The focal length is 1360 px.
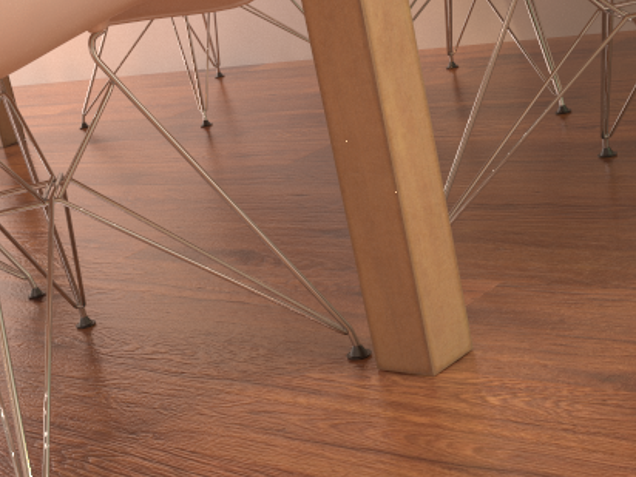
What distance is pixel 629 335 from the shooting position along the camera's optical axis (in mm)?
1482

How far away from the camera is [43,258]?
228 cm

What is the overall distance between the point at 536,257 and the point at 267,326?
354mm

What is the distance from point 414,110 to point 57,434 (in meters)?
0.53

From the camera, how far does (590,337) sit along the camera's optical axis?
150 cm

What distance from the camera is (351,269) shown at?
1.89m

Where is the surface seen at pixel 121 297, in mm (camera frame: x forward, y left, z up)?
(1977, 288, -86)

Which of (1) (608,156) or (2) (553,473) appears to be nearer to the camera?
(2) (553,473)

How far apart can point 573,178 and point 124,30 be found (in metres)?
2.34

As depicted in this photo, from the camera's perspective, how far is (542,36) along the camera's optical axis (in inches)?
102

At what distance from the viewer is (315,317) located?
1541mm

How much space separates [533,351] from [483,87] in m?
0.42

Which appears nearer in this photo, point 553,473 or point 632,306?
point 553,473

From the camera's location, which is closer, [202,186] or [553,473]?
[553,473]

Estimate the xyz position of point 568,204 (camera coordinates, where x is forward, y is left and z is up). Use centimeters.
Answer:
(197, -35, 5)

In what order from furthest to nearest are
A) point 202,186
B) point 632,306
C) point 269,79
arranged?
point 269,79
point 202,186
point 632,306

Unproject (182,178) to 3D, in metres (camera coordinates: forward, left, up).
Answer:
(2.65, 0.26, 0.12)

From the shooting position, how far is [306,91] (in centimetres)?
327

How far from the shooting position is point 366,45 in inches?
54.1

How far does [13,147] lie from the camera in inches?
135

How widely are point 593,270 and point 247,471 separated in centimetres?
57

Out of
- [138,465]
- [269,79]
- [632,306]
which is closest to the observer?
[138,465]

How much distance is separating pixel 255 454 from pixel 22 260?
1.05 m
